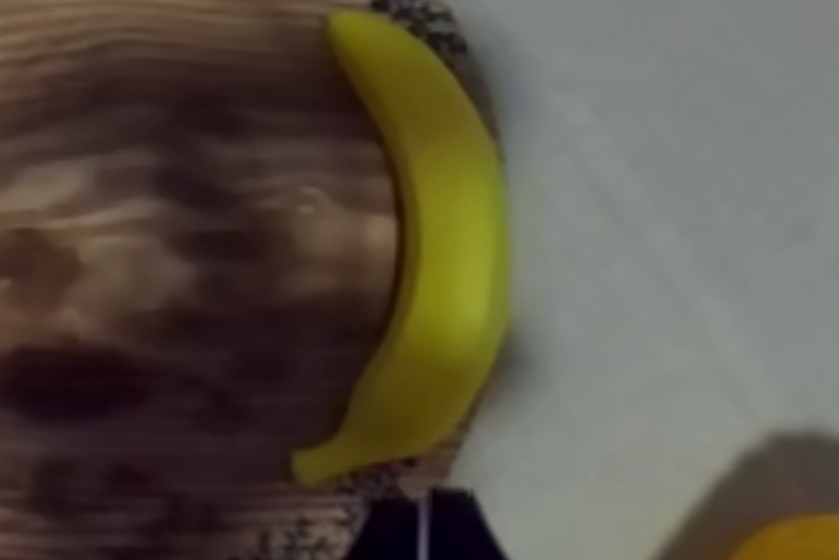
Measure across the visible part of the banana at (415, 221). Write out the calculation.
Actual size ≈ 12.5 cm
Edge pixels: (396, 460), (429, 50)
Size in the image = √((429 − 396)² + (460 − 50)²) = 411 px
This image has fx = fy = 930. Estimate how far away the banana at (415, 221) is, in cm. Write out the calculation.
Distance from the camera = focal length × actual size ÷ size in the image = 930 × 12.5 ÷ 411 = 28.3 cm
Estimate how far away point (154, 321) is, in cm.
28.3
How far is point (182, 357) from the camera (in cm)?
28.5
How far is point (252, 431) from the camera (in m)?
0.289
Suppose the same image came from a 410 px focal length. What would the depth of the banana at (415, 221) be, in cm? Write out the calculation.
Distance from the camera = focal length × actual size ÷ size in the image = 410 × 12.5 ÷ 411 = 12.5 cm
